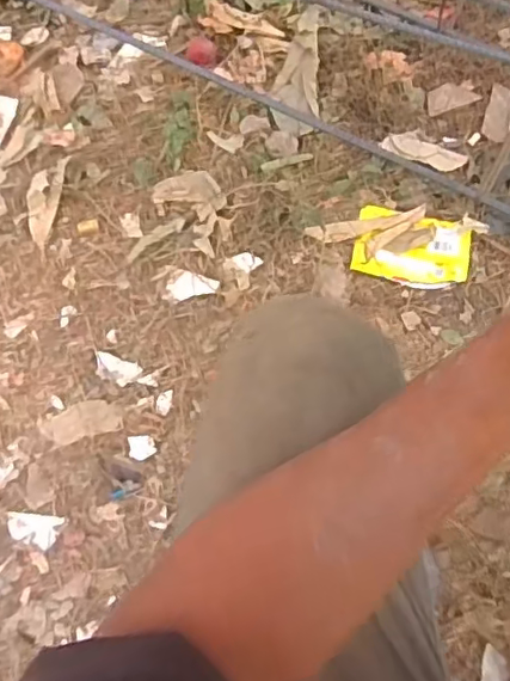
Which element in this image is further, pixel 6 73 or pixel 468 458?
pixel 6 73

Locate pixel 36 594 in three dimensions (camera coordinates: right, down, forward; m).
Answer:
(-0.231, 0.273, 0.813)

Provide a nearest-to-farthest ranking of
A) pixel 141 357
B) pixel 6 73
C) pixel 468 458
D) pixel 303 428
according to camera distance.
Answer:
pixel 468 458
pixel 303 428
pixel 141 357
pixel 6 73

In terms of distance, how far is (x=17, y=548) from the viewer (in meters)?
0.829

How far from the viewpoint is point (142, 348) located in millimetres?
866

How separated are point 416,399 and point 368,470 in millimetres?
36

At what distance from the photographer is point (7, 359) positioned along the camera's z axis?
0.886 m

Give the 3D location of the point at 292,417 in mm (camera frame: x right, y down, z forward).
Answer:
(22, 39, 359)

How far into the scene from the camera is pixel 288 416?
1.179ft

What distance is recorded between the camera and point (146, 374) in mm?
859

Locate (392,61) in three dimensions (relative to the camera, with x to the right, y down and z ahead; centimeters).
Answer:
(19.7, -39.9, 90.0)

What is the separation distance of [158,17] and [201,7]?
0.075 meters

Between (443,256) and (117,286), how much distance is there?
16.52 inches

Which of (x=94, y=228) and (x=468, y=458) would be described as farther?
(x=94, y=228)

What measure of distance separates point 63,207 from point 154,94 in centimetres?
20.6

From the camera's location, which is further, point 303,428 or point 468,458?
point 303,428

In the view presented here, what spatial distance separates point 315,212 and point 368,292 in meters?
0.124

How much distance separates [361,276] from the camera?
0.835 m

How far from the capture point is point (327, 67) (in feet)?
3.006

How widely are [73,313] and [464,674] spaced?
61.3 centimetres

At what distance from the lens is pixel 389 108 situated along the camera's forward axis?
2.889ft

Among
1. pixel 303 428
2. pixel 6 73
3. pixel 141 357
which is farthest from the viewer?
pixel 6 73

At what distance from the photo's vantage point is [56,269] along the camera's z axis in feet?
2.985
